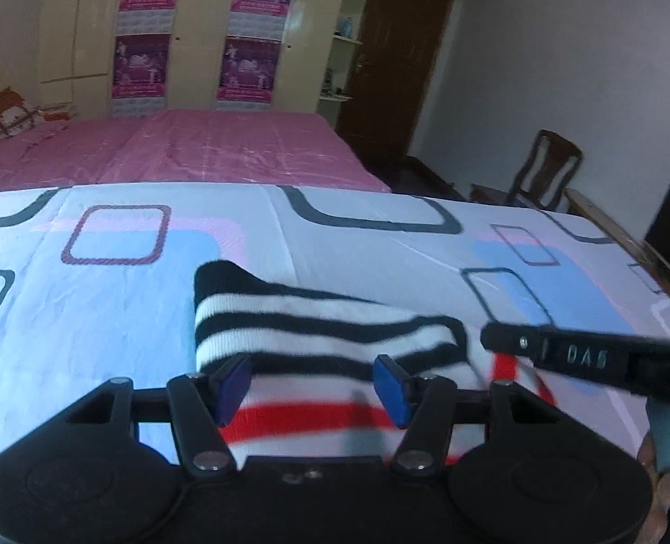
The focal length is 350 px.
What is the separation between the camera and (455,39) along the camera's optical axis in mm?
2613

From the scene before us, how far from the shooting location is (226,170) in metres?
1.023

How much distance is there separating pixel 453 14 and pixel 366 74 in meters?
1.160

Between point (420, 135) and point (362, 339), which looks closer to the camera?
point (362, 339)

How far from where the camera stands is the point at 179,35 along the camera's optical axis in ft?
5.502

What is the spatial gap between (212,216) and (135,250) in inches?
3.92

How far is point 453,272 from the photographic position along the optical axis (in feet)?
1.254

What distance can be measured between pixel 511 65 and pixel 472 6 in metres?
0.876

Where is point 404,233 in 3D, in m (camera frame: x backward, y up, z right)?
(-0.427, 0.048, 0.087)

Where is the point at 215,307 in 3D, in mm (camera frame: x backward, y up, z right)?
(-207, -22, -75)

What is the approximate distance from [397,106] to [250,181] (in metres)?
2.568

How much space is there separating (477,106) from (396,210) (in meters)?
2.678

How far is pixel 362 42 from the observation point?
2489 mm

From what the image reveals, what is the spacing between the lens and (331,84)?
8.482ft

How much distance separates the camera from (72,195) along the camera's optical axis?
33.2 cm

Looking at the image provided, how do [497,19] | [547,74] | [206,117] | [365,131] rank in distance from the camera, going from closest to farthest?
[206,117]
[547,74]
[497,19]
[365,131]

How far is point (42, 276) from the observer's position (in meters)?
0.224

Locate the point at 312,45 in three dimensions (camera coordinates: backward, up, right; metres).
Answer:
(-2.041, 1.593, -0.133)

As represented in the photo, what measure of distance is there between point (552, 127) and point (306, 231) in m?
2.322

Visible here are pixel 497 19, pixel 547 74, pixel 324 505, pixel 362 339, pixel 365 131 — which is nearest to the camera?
pixel 324 505

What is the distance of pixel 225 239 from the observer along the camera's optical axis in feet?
1.083

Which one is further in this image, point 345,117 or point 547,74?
point 345,117

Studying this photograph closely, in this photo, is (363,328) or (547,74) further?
(547,74)
